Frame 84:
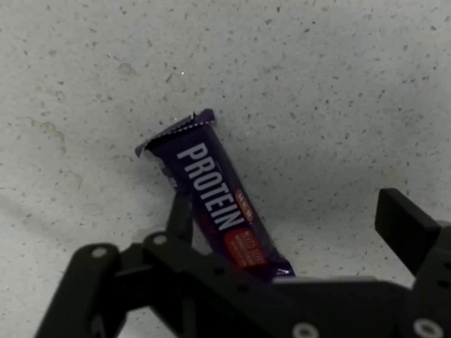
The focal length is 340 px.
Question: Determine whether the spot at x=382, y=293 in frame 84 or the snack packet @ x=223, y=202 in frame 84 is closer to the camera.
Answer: the spot at x=382, y=293 in frame 84

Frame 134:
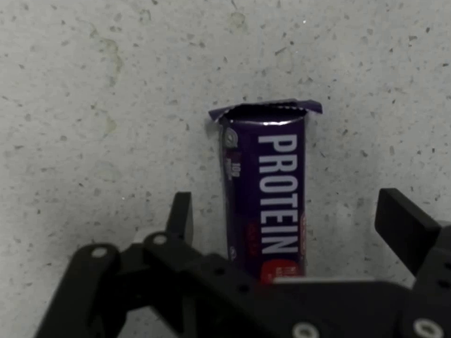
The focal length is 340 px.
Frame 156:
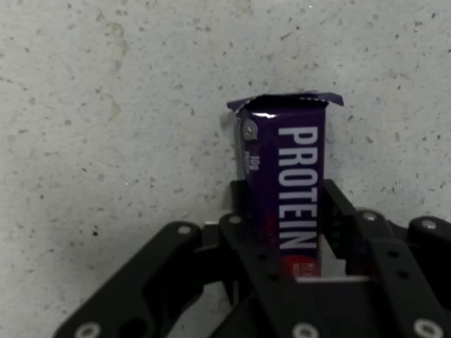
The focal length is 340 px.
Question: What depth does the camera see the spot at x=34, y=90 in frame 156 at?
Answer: 163 millimeters

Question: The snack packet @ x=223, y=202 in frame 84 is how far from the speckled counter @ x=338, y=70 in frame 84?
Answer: 99 millimeters

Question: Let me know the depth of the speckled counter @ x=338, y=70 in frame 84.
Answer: 190 millimeters

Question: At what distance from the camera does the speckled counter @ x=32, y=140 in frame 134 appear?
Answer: 168 millimeters

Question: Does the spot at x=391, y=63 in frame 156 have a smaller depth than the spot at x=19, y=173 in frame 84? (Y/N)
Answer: Y

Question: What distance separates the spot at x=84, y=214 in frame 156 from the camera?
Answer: 177 millimeters

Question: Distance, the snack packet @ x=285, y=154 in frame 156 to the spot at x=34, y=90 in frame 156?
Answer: 123 millimeters

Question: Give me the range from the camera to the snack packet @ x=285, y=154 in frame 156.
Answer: 144 millimeters

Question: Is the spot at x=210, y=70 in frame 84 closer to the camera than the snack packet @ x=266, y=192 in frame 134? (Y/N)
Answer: N

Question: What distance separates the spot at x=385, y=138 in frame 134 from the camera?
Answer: 170 millimeters

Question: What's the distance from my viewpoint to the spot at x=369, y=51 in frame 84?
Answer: 185 millimeters

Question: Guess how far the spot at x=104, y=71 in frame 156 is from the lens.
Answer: 162 millimeters

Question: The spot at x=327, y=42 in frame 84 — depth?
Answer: 184 millimeters

